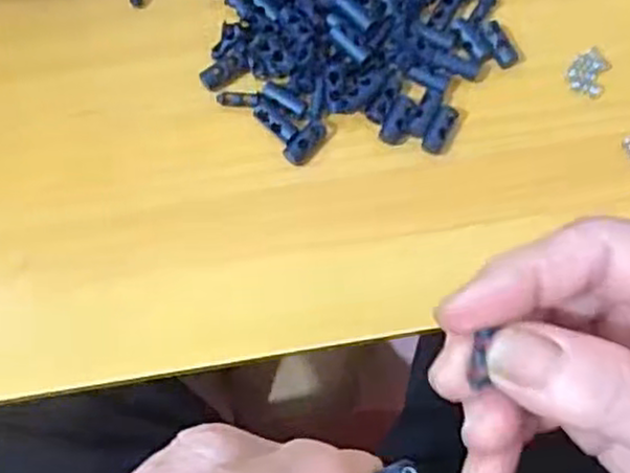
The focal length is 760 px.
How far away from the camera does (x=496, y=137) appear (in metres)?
0.30

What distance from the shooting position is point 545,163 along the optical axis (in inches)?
11.87

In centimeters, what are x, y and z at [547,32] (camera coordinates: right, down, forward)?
(9.3, -8.1, 31.4)

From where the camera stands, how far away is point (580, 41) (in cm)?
31.3

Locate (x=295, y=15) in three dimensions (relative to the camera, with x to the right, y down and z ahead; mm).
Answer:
(-8, -86, 300)

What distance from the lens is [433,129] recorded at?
29.5 cm

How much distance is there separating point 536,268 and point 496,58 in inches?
5.65

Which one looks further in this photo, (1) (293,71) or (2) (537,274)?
(1) (293,71)

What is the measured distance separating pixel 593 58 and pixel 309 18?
0.11 metres

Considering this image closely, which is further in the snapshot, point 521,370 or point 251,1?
point 251,1

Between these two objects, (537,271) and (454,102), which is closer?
(537,271)

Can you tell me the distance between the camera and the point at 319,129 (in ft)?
0.97

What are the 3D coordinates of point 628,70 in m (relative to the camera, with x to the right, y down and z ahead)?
(0.125, -0.066, 0.312)

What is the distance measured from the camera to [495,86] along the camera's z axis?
306 mm

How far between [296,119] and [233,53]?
36 millimetres

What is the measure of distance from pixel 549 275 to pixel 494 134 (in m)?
0.13

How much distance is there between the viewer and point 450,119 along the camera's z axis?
0.973 feet

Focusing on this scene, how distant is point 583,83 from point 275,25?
12.3 centimetres

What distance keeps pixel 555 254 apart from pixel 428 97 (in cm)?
12.5

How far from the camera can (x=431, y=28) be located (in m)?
0.31

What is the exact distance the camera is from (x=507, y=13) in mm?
317
